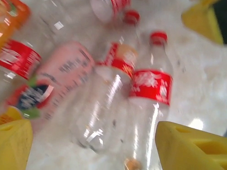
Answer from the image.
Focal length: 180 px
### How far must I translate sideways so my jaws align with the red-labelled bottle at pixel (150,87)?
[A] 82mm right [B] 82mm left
A

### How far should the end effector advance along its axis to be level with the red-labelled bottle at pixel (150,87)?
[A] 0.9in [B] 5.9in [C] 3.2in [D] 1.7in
B

